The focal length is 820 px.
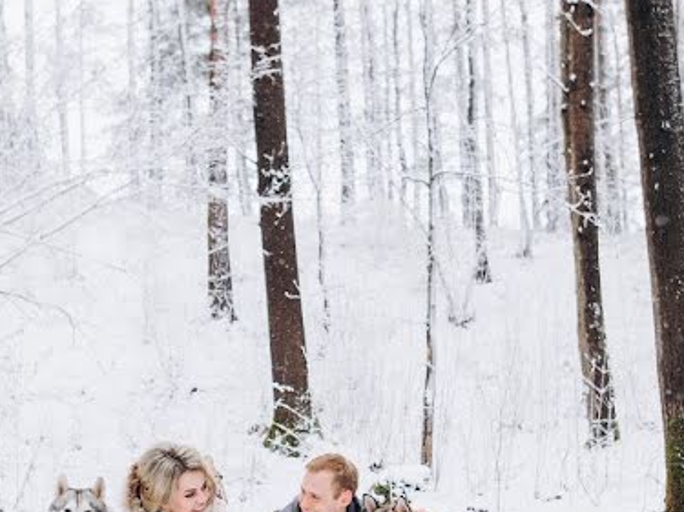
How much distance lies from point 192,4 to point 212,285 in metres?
8.79

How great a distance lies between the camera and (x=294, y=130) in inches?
516

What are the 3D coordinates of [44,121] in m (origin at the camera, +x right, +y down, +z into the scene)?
(-2.91, -1.29, 8.14)

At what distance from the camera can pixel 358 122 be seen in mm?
8983

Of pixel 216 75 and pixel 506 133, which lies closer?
pixel 506 133

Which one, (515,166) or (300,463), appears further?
(515,166)

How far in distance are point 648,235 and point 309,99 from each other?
831 centimetres

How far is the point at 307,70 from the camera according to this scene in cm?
1383

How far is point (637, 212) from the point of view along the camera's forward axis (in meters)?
24.8

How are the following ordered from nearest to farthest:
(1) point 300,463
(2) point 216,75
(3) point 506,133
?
1. (1) point 300,463
2. (3) point 506,133
3. (2) point 216,75

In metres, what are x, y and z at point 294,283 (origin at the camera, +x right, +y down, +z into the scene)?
(-0.53, 0.32, 9.00)

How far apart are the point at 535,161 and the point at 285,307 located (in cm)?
551

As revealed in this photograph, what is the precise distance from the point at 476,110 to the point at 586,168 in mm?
4846

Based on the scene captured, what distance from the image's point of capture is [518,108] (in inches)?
857

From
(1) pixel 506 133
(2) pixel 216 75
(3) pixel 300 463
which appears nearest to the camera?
(3) pixel 300 463

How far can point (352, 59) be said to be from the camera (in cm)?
2057

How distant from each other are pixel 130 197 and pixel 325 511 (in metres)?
4.97

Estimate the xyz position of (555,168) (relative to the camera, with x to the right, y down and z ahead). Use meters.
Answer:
(3.36, -1.33, 13.34)

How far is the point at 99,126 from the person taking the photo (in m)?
8.50

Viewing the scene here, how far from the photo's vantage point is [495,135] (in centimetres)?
960

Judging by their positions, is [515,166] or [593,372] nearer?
[593,372]

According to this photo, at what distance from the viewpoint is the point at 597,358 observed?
8.62 meters

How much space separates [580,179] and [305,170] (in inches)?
173
